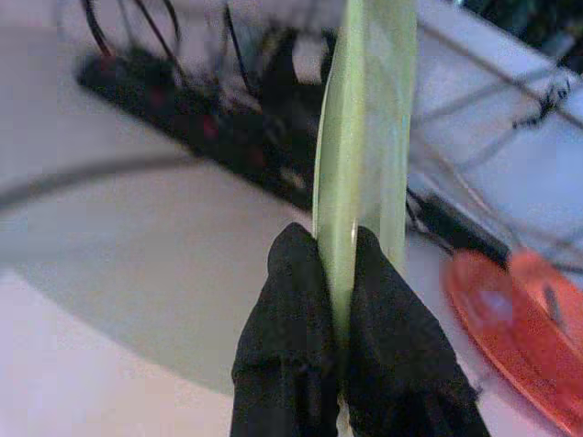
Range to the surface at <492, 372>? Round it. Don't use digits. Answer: thirty-three centimetres
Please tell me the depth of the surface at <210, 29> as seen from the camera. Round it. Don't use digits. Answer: fifty-two centimetres
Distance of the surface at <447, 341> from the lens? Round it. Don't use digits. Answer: six centimetres
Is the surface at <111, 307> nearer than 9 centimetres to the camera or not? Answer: no
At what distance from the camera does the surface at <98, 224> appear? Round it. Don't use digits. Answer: twenty-three centimetres
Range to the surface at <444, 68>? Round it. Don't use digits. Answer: fifty-three centimetres
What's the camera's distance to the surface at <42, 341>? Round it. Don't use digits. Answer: seventeen centimetres
